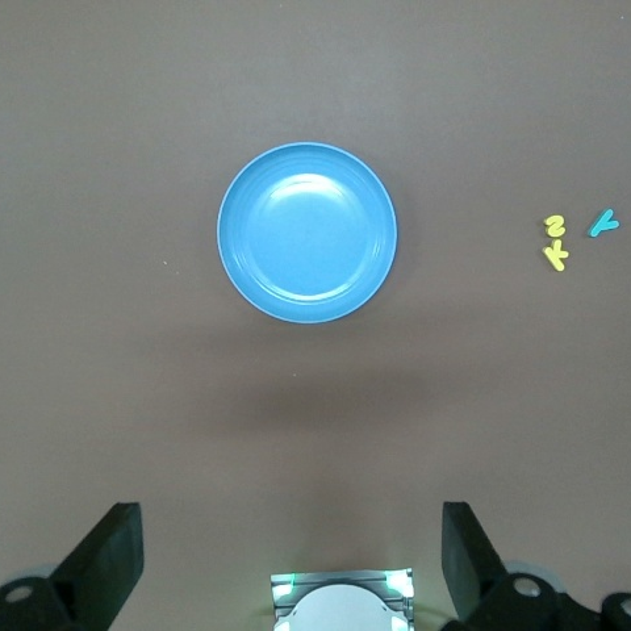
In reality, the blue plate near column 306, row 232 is 20.0 cm wide.
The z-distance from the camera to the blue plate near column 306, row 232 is 57.9 cm.
